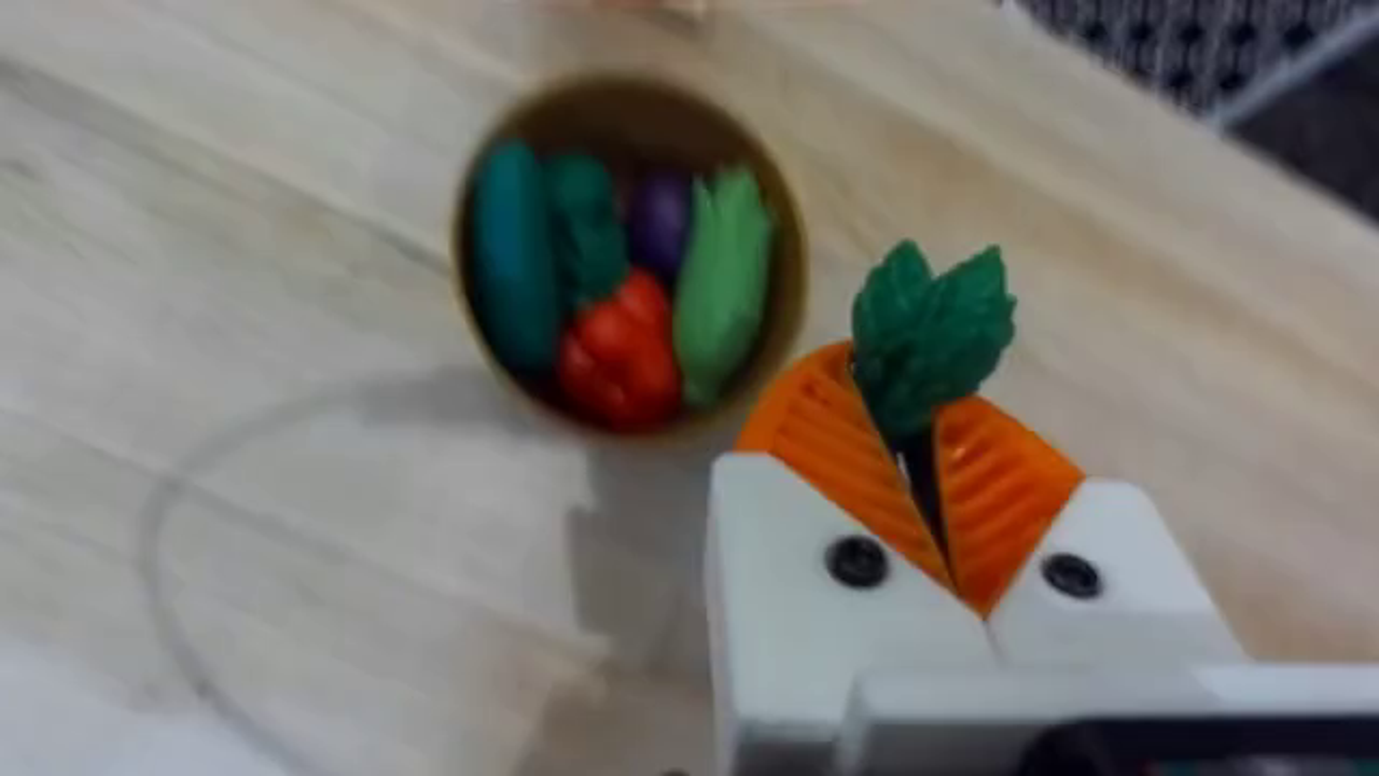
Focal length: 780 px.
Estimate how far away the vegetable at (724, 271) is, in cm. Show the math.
True span ≈ 10.8 cm
Endpoints: (702, 405), (741, 169)
Apparent span = √((741 - 702)² + (405 - 169)²) = 239 px
Distance from the camera = focal length × true span / apparent span = 780 × 10.8 / 239 = 35.2 cm
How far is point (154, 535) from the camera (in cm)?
34.5
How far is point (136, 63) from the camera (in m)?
0.39
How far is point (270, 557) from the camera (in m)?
0.35
